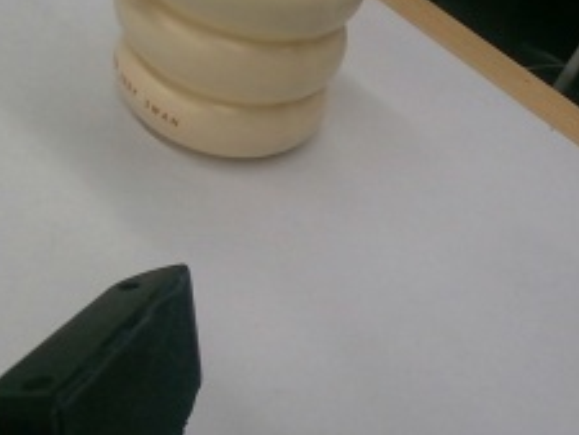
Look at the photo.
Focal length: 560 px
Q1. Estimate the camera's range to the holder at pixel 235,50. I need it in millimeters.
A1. 232 millimeters

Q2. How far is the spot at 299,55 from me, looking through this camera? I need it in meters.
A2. 0.240 meters

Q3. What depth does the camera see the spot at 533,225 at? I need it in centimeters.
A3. 30.8 centimeters

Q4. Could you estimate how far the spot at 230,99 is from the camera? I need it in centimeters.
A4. 24.9 centimeters

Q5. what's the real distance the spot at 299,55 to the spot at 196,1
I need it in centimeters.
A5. 4.5 centimeters

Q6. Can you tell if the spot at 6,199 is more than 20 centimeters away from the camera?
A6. yes

